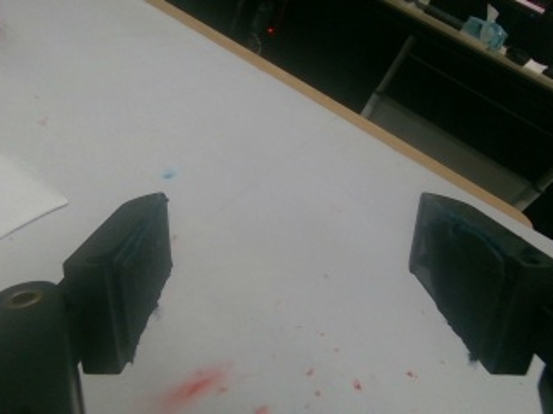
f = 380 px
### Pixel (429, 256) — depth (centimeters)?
Its depth is about 9.5 centimeters.

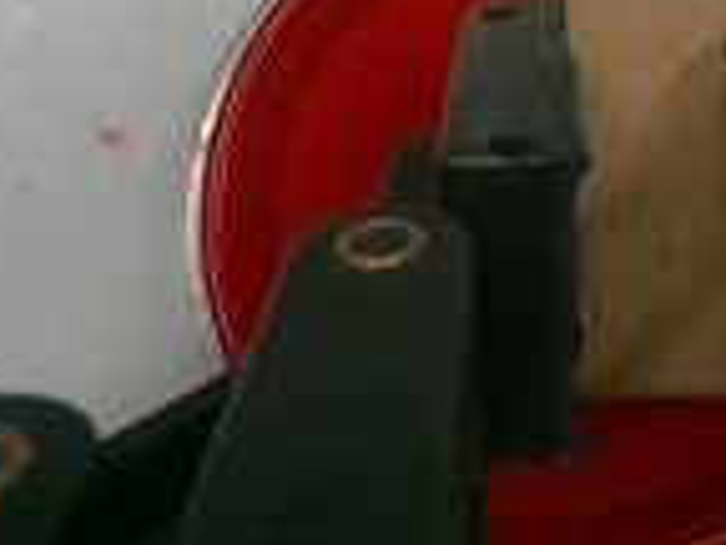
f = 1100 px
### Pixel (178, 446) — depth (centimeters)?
Its depth is about 7.8 centimeters.

